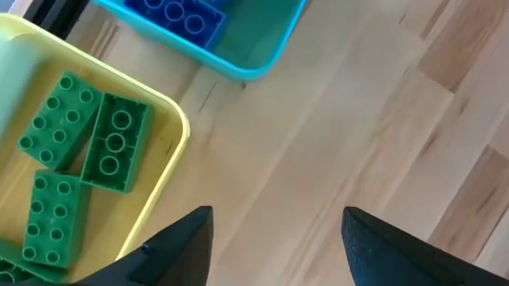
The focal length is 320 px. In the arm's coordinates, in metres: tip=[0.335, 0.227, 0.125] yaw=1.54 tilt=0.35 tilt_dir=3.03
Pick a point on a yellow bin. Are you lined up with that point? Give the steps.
Yellow bin: at (168, 136)
Where the gripper would land: (263, 192)
Offset right in the image ≈ -0.071 m
Offset up in the image ≈ 0.043 m
Image right, in the arm's axes = (cos(yaw), sin(yaw)) = (cos(1.54), sin(1.54)) = (0.031, 1.000)
Image up, in the arm's axes = (-sin(yaw), cos(yaw)) = (-1.000, 0.031)
Move = offset right * image right + offset up * image up = -0.071 * (0.031, 1.000) + 0.043 * (-1.000, 0.031) = (-0.045, -0.070) m
Target = tip + move = (0.335, 0.227) + (-0.045, -0.070) = (0.290, 0.157) m
Distance to move = sqrt((-0.045)^2 + (-0.070)^2) = 0.083 m
Lined up (within 0.02 m)? 0.083 >= 0.02, so no
